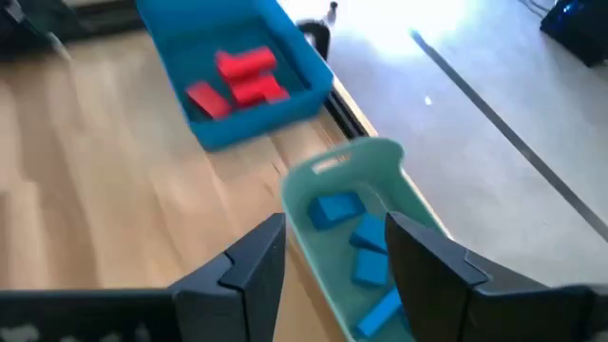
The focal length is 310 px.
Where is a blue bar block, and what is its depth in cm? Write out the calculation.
Location: (366, 237)
Edges: (367, 248), (375, 217)
Size in the image = √((375 - 367)² + (248 - 217)²) = 32 px
Real size ≈ 3.4 cm
Distance = focal length × real size / size in the image = 310 × 3.4 / 32 = 32.9 cm
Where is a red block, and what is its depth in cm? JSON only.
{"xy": [203, 95], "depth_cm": 41.8}
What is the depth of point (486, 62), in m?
1.948
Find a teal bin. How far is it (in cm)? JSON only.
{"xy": [357, 167], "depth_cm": 35.8}
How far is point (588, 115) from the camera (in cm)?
180.2
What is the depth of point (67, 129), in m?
0.379
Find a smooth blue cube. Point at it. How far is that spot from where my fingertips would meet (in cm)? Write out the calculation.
Where the fingertips would meet: pixel (340, 224), depth ≈ 10.9 cm
Smooth blue cube: pixel (370, 275), depth ≈ 29.9 cm
Ahead = object depth - fingertip depth = 29.9 - 10.9 = 19.0 cm
Right of the fingertips ≈ 4.9 cm
Down from the fingertips ≈ 8.2 cm
Distance = √(ahead² + right² + down²) = √(19.0² + 4.9² + 8.2²) = 21.3 cm
